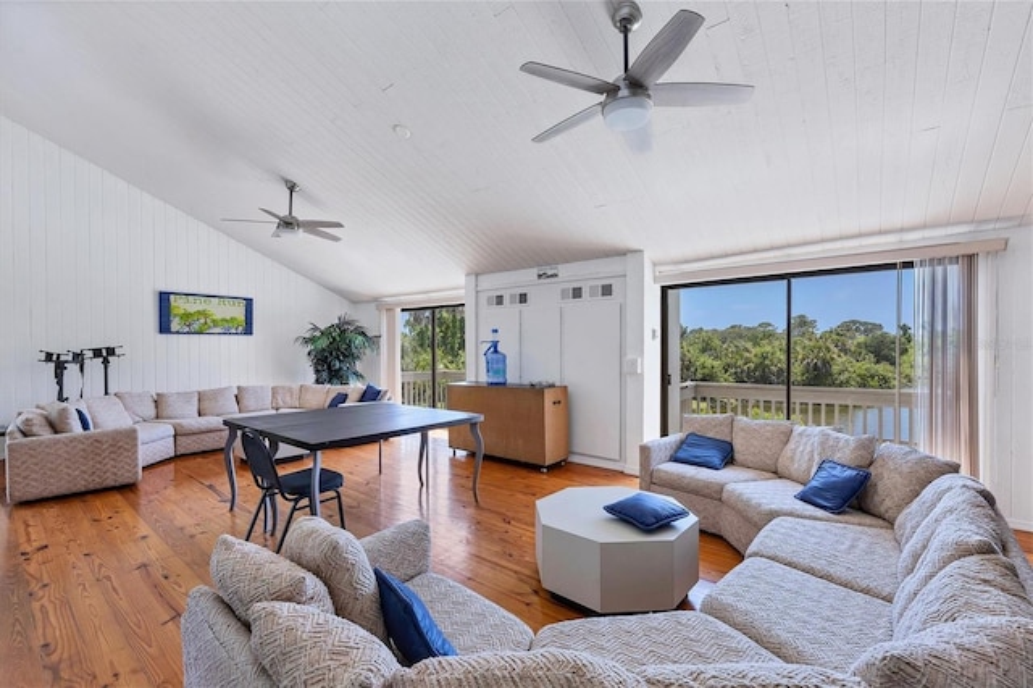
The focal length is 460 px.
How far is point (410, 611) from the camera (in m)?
1.114
